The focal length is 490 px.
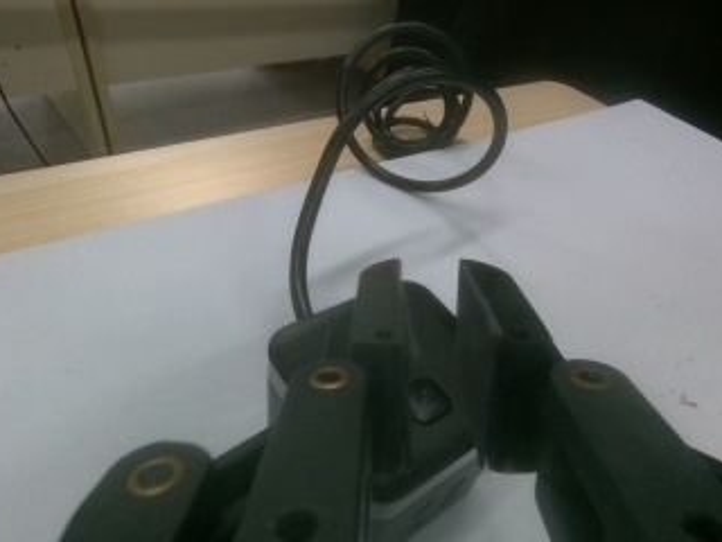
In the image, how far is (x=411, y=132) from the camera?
16.00 inches

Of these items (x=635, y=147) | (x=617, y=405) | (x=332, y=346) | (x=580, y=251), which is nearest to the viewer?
(x=617, y=405)

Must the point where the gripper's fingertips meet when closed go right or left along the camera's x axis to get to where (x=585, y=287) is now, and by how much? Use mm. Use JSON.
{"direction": "right", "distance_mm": 110}

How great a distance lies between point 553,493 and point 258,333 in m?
0.161

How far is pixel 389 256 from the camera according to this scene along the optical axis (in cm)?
26.1

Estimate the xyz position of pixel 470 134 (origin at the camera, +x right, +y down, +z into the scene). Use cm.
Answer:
(9.2, -11.4, 40.7)

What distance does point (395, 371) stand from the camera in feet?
0.258

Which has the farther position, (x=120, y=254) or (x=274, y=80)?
(x=274, y=80)

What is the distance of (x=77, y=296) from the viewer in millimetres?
216

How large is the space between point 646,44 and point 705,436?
28.54 inches

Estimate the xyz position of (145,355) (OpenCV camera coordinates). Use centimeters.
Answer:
(-8.6, 3.4, 19.9)

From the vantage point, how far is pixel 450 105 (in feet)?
1.170

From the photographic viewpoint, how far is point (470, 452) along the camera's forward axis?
12.9 centimetres

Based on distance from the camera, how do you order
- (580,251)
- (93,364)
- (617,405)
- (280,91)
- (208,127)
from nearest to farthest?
(617,405) < (93,364) < (580,251) < (208,127) < (280,91)

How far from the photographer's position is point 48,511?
0.509 feet

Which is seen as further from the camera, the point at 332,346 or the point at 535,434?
the point at 332,346

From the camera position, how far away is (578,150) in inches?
15.19

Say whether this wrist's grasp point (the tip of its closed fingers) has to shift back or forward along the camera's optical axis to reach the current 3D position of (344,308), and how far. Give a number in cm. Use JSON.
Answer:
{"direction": "forward", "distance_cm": 3.5}

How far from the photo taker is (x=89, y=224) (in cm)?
27.9

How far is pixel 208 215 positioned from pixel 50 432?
0.421 feet

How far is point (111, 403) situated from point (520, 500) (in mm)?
154

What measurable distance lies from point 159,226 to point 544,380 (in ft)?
0.743

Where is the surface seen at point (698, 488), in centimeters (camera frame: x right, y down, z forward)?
(3.5, 2.3, 4.9)

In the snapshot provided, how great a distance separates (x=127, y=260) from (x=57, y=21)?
1.184 m

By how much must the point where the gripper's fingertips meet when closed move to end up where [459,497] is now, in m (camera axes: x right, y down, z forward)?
(0.020, 0.071, 0.055)

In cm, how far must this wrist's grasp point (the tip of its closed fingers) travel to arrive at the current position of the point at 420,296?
4.9

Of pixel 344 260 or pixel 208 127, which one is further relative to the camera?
pixel 208 127
